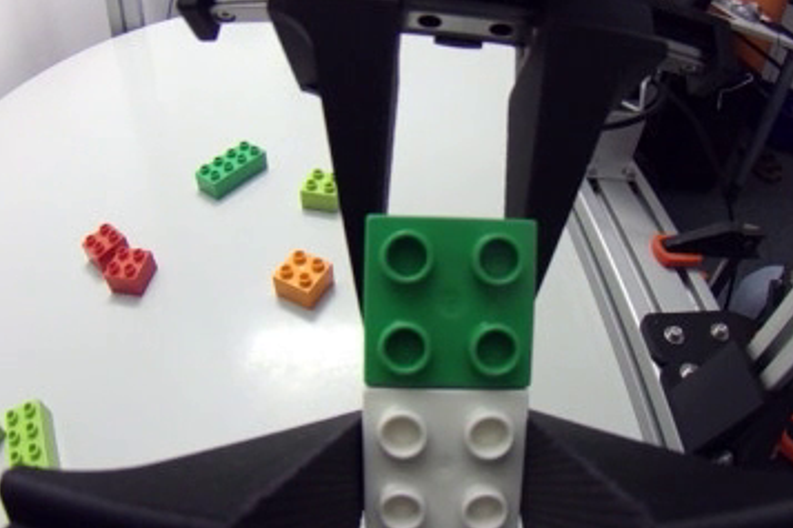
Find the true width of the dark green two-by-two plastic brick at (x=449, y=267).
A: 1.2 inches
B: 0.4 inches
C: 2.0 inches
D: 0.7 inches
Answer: A
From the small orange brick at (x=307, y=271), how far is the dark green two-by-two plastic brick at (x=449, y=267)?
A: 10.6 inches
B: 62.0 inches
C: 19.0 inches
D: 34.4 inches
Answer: A
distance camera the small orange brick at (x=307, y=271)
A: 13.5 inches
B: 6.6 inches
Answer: A
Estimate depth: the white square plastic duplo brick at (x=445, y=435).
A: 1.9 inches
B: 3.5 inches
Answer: B
